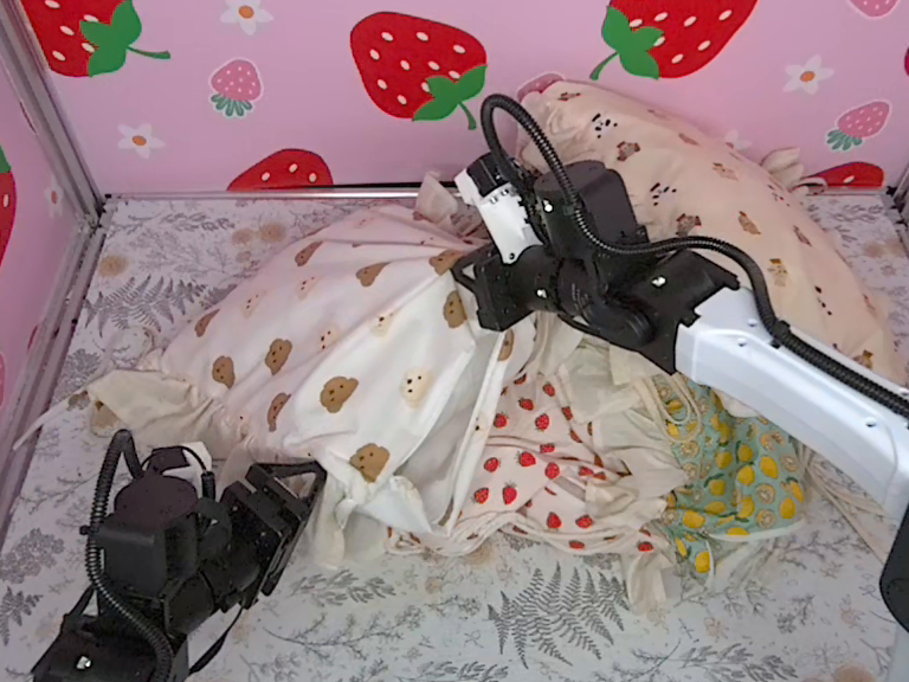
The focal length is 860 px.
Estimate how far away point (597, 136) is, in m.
1.028
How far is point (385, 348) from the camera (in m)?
0.814
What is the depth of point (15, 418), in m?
1.075
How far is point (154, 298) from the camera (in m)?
1.134
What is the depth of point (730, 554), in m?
0.907
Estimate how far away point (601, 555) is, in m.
0.906
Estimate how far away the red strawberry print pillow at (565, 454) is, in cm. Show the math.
Edge pixels: (556, 549), (574, 359)
True size ≈ 19.7 cm
Size in pixels = √((574 − 556)² + (549 − 359)²) = 191 px
Depth = focal length × true size ÷ size in pixels = 860 × 19.7 ÷ 191 = 88.7 cm
